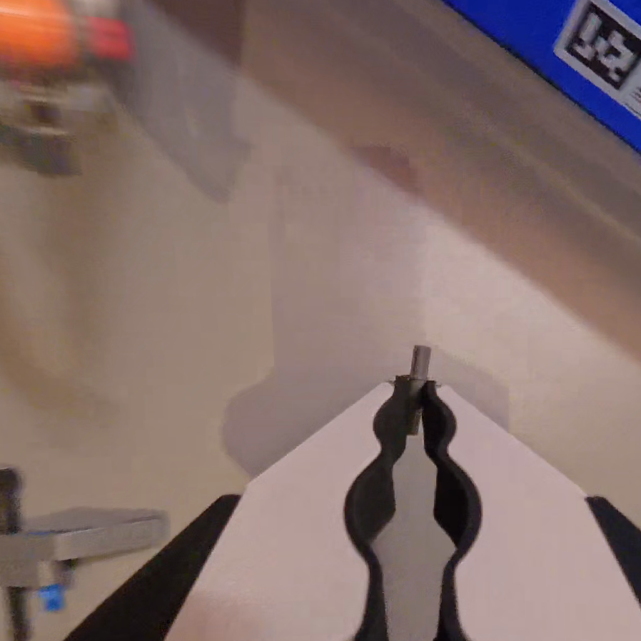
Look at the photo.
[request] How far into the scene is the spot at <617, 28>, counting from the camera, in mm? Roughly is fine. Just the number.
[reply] 171
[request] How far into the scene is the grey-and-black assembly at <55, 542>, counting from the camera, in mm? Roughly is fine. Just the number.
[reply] 174
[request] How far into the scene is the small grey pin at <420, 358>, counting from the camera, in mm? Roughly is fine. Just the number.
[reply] 159
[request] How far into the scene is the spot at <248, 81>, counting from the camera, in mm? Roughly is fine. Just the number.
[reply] 219
